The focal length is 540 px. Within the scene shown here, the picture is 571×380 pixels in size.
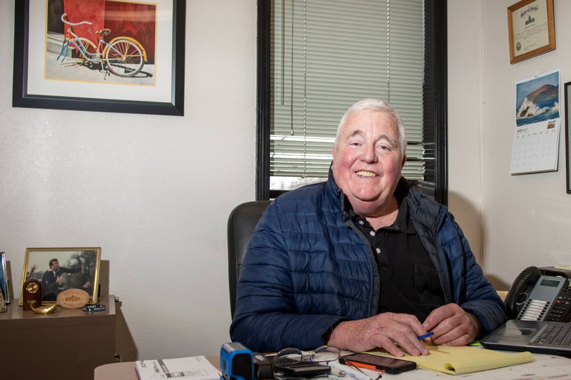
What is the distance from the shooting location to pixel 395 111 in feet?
5.65

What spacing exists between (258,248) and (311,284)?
0.58ft

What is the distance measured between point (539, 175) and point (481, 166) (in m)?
0.43

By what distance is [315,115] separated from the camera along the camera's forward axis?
8.67 feet

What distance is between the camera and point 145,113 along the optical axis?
7.71 feet

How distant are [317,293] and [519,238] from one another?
4.88 ft

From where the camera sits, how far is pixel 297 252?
1476 millimetres

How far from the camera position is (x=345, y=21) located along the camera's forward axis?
2.70 meters

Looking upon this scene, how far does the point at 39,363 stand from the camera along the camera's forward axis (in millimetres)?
1817

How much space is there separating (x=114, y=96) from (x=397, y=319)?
167 cm

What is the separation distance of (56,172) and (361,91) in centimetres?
147

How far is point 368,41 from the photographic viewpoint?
8.98 feet

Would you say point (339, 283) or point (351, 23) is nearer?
point (339, 283)

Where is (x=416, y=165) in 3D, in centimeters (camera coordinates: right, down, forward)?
(69, -13, 283)

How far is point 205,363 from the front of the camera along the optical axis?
1.04 meters

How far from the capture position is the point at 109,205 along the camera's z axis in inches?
90.7

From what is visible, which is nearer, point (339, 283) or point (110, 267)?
point (339, 283)

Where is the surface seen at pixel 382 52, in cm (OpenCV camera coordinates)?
(50, -70, 276)

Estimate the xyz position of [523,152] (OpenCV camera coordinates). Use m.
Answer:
(1.11, -0.18, 2.49)

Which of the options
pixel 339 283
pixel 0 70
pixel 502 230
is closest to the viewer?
pixel 339 283

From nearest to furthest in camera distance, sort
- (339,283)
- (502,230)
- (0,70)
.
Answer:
(339,283) → (0,70) → (502,230)

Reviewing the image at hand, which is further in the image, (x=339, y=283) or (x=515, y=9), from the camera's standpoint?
(x=515, y=9)

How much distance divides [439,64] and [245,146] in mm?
1106
